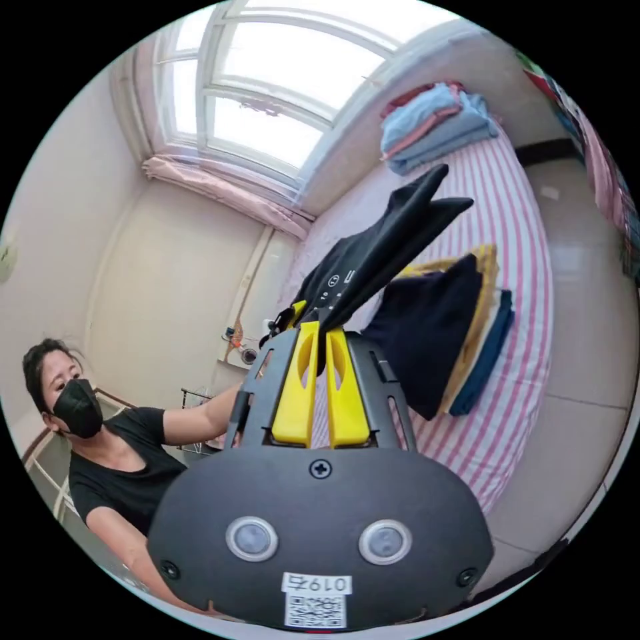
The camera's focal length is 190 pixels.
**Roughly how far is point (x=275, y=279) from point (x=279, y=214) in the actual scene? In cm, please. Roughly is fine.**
95 cm

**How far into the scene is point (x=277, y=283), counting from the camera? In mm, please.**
2752 mm

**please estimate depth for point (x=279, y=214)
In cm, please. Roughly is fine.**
229 cm

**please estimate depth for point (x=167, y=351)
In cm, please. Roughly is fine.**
218 cm

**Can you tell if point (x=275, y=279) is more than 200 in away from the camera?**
no

